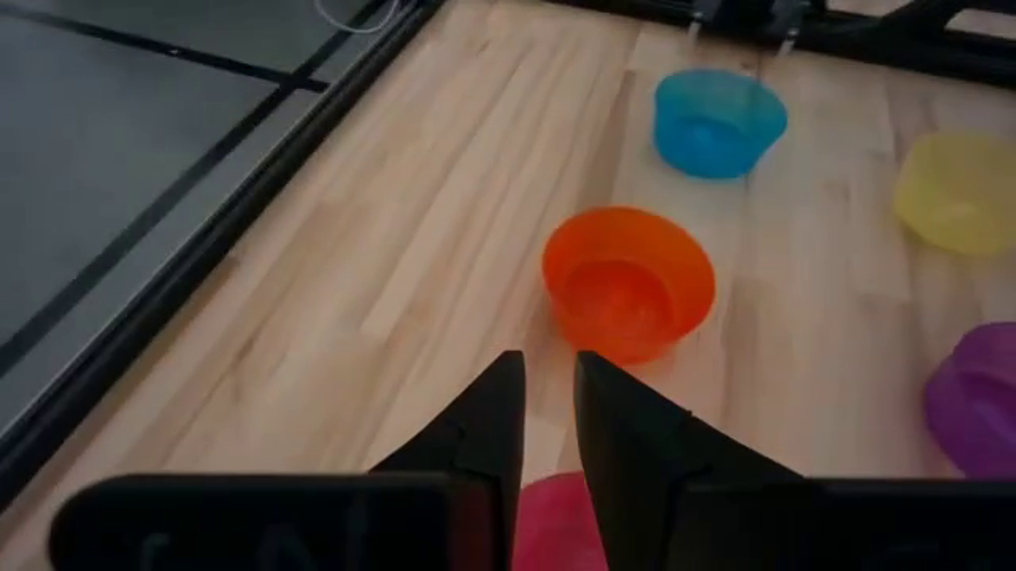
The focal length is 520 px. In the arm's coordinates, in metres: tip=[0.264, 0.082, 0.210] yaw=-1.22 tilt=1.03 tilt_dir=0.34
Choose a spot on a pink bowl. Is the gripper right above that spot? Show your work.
Pink bowl: pixel (554, 524)
Where the gripper would land: below the image
Error right in the image ≈ 0.017 m
Error up in the image ≈ 0.029 m
Image right, in the arm's axes = (cos(yaw), sin(yaw)) = (cos(-1.22), sin(-1.22)) = (0.344, -0.939)
Image up, in the arm's axes = (-sin(yaw), cos(yaw)) = (0.939, 0.344)
Move = error right × image right + error up × image up = 0.017 × (0.344, -0.939) + 0.029 × (0.939, 0.344) = (0.033, -0.006) m
Goal = tip + move = (0.264, 0.082) + (0.033, -0.006) = (0.297, 0.076) m
Length of the move = √(0.033² + (-0.006)²) = 0.034 m
Lined up (within 0.02 m)? 0.034 ≥ 0.02, so no
